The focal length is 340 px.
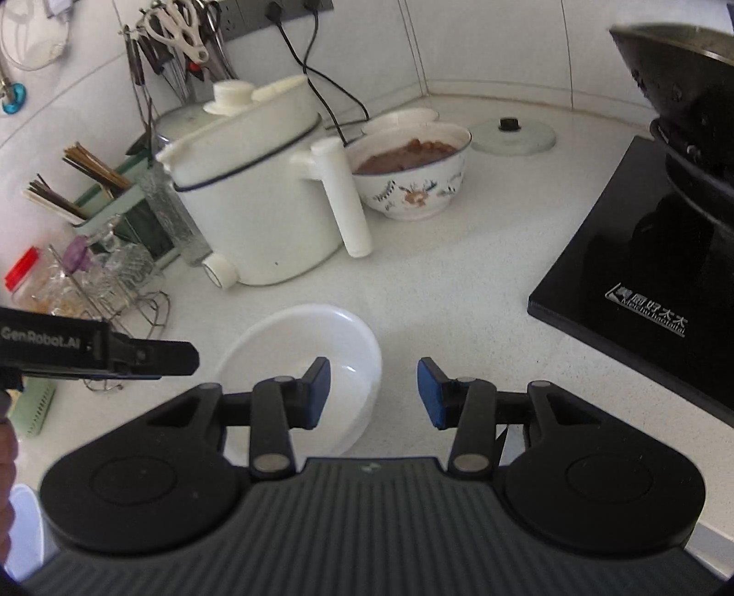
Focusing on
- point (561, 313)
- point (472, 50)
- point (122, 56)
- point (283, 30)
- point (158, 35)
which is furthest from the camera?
point (472, 50)

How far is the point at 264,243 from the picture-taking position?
1.019 feet

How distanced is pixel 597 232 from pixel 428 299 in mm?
176

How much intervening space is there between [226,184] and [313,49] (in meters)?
0.498

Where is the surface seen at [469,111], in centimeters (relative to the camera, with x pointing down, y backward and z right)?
(-35.9, -62.9, 20.5)

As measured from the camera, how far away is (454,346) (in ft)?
0.783

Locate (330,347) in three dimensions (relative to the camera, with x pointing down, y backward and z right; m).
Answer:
(0.047, -0.240, -0.030)

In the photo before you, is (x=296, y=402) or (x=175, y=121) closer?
(x=296, y=402)

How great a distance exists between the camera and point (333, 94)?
0.643 metres

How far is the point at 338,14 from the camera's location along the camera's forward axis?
22.07 inches

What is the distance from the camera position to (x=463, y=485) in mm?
49

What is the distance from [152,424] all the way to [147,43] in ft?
1.846

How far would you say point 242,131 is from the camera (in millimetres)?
242

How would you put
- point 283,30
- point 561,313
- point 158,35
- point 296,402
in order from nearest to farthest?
point 296,402 < point 561,313 < point 158,35 < point 283,30

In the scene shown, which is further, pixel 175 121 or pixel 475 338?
pixel 175 121

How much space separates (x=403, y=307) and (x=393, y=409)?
9.2 centimetres

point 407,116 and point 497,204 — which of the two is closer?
point 497,204

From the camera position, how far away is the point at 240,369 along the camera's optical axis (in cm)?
22.4

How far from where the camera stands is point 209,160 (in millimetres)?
247

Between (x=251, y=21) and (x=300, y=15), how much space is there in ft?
0.340

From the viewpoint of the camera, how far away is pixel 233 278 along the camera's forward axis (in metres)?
0.339

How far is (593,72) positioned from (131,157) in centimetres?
83.2

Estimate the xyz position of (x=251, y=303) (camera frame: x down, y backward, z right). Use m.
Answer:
(0.022, -0.336, -0.125)
